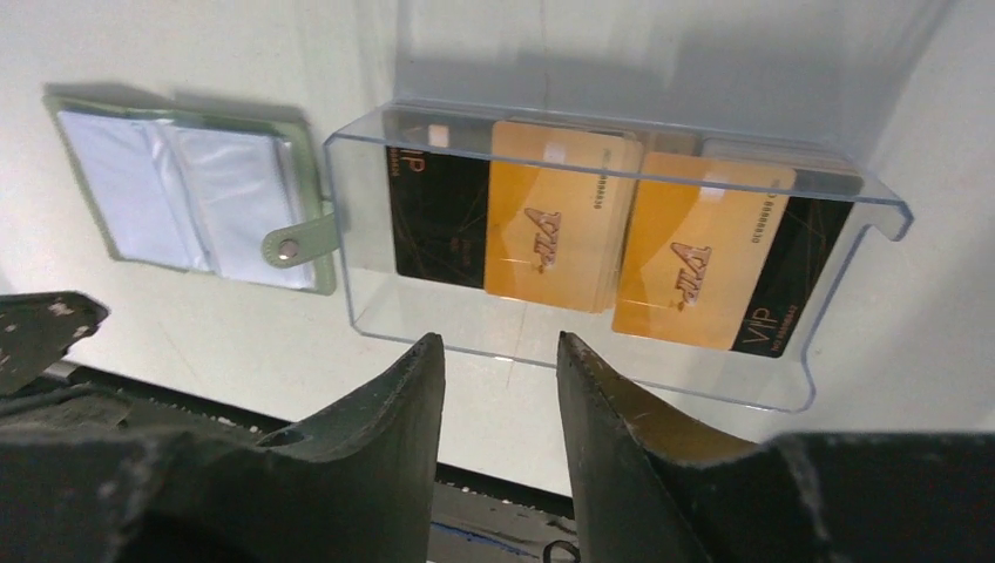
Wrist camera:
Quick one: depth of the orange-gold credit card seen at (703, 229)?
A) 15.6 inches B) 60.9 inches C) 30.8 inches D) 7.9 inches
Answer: D)
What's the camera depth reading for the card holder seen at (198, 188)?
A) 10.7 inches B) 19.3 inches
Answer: A)
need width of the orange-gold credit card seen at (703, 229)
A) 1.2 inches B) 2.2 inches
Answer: B)
